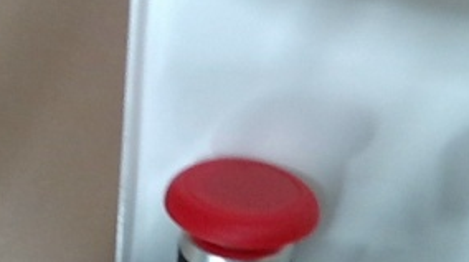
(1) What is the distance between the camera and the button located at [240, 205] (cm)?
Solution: about 15.8 centimetres
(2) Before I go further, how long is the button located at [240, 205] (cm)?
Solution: about 3.9 centimetres
